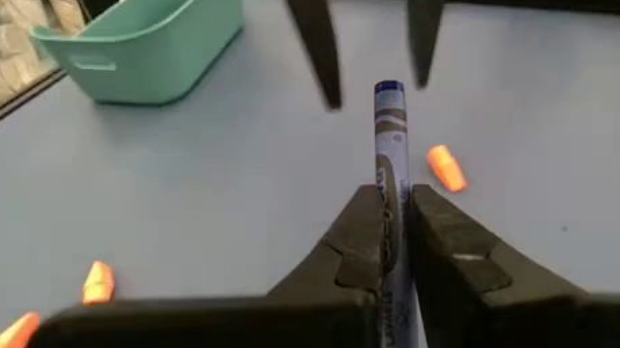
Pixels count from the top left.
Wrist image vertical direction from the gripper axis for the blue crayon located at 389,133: up
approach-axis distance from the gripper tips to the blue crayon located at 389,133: 0.9 cm
